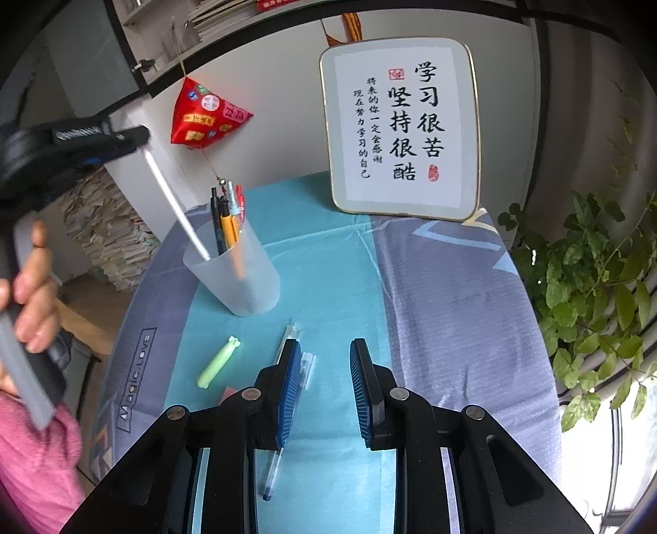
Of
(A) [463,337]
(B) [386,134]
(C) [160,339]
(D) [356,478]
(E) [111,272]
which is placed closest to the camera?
(D) [356,478]

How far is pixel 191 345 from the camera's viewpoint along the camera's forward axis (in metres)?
0.269

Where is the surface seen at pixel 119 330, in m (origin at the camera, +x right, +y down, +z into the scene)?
(-0.359, 0.086, 0.324)

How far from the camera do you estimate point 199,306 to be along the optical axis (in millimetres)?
305

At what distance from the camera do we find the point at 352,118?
26.8 cm

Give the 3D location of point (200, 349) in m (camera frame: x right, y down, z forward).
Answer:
(-0.148, 0.081, 0.262)

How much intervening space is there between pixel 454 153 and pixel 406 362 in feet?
0.764

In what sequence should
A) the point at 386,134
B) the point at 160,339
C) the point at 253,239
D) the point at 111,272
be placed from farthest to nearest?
the point at 111,272 → the point at 160,339 → the point at 386,134 → the point at 253,239

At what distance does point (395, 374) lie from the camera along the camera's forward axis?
0.194m

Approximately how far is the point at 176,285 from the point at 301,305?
224 millimetres

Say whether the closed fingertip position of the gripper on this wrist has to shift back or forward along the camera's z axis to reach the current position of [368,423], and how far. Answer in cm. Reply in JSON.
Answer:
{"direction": "back", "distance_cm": 5.6}

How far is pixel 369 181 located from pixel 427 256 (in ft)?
0.394

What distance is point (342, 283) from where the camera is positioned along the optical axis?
0.880ft

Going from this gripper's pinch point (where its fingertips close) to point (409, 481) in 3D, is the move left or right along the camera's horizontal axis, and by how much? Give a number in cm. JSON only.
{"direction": "right", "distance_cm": 1.8}

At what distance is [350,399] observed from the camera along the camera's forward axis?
19.2 cm

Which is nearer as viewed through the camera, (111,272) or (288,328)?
(288,328)

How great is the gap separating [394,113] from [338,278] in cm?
20.8

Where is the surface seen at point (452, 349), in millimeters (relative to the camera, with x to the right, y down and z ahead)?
(108, 59, 192)

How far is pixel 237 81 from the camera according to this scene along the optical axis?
43.4 cm

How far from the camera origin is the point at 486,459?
4.5cm

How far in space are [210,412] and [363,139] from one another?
0.313m

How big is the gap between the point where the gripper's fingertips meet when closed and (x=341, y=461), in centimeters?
10.8

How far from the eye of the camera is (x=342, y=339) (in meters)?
0.228

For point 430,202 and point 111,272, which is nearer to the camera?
point 430,202

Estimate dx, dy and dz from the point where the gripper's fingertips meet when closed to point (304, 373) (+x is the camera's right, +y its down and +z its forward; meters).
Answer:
(-0.021, 0.046, 0.087)

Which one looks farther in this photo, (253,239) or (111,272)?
(111,272)

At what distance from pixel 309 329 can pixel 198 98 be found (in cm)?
54.9
